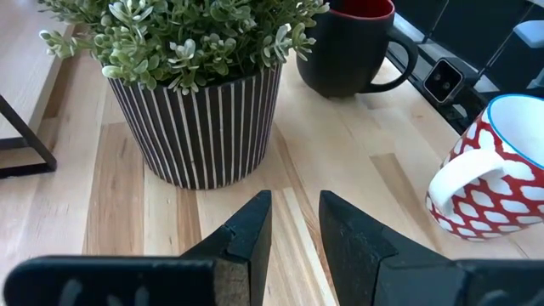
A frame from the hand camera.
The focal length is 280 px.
Question: Suppose the image were accidentally flipped left-to-right. On which side of centre would the plant then be, right or left?
Answer: Right.

Question: Suppose a robot must pull the plant, not push it, so it lines up with the image centre. Which side of the plant should the gripper hold, left or right?
Answer: Right.

Question: Scanning the image from right to left, would you reach the red-and-white patterned mug before or after the gripper?
Answer: Before.

Question: If this image loads line by line from the top down, which of the plant or the red-and-white patterned mug appears on screen first?
Answer: The plant.

Question: If a background remover erased everything farther away than the nearer of the red-and-white patterned mug and the plant, would the red-and-white patterned mug be erased?
Answer: Yes.

